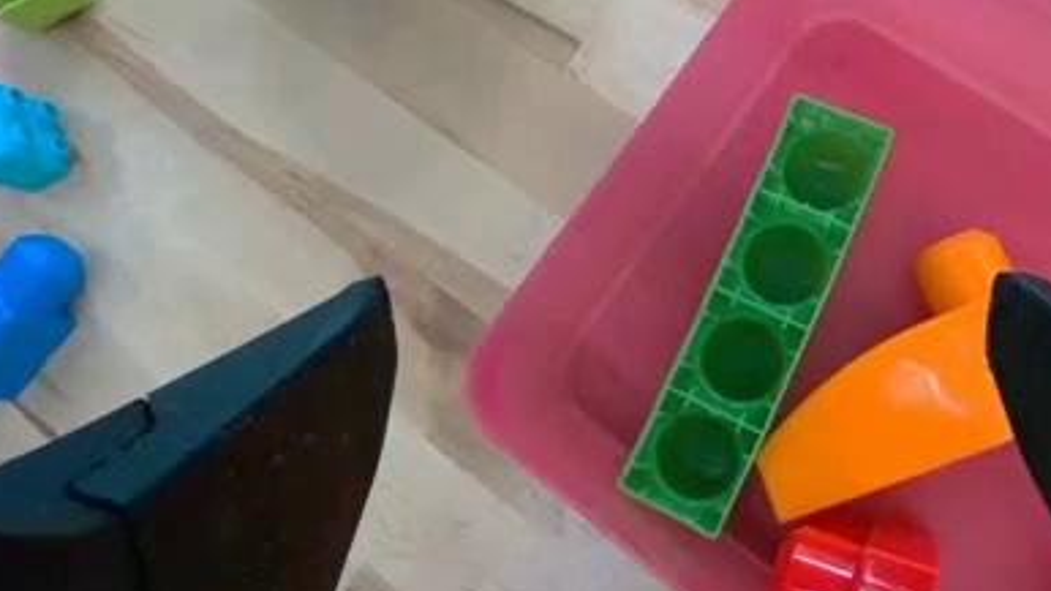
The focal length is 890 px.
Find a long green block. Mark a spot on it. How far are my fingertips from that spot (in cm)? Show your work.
Where the fingertips would meet: at (716, 329), depth: about 10.9 cm
Long green block: at (709, 423), depth: about 25.2 cm
Forward = object depth - fingertip depth = 25.2 - 10.9 = 14.3 cm
Right of the fingertips: about 1.2 cm
Down from the fingertips: about 5.1 cm
Distance = sqrt(forward^2 + right^2 + down^2) = sqrt(14.3^2 + 1.2^2 + 5.1^2) = 15.2 cm
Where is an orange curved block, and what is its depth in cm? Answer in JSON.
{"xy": [902, 415], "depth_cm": 24.5}
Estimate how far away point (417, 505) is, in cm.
29.7
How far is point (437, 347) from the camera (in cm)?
30.8
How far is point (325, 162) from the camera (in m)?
0.331
